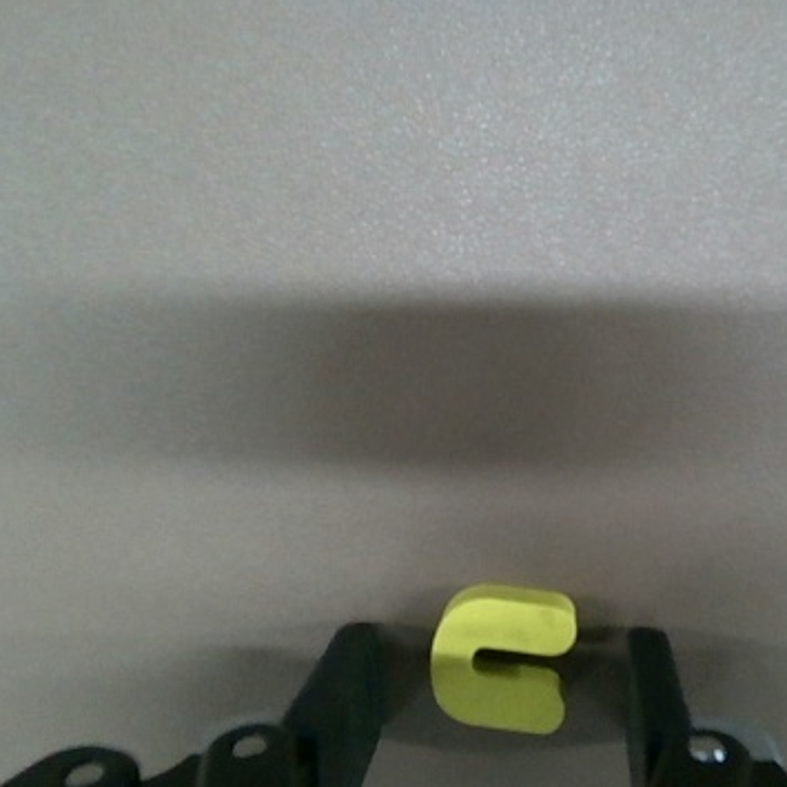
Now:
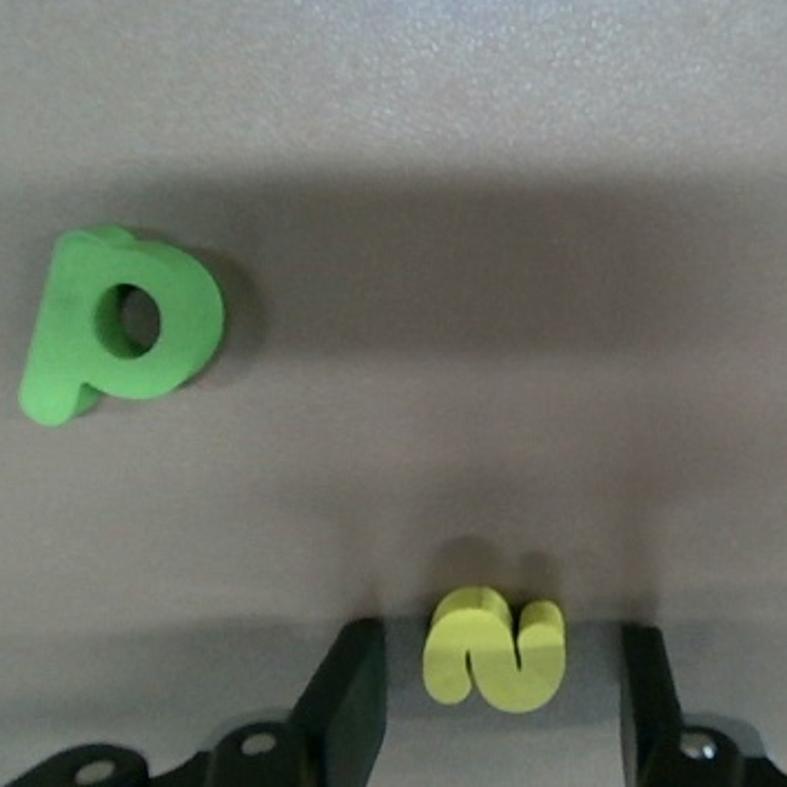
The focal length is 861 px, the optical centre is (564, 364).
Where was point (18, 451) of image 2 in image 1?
out of view
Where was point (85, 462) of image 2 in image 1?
out of view
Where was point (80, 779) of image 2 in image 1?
on the gripper
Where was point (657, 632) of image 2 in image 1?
on the gripper
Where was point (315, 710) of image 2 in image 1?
on the gripper
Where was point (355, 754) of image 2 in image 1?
on the gripper
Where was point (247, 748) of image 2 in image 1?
on the gripper
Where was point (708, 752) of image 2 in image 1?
on the gripper
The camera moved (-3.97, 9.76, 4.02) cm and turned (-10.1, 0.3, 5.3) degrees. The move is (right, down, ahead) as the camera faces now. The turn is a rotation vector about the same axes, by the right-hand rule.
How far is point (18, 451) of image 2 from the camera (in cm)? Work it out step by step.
Match in image 1: out of view, so can't triangulate
Depth ~ 14.3 cm
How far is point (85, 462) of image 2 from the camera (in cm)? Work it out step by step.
Match in image 1: out of view, so can't triangulate
Depth ~ 14.4 cm
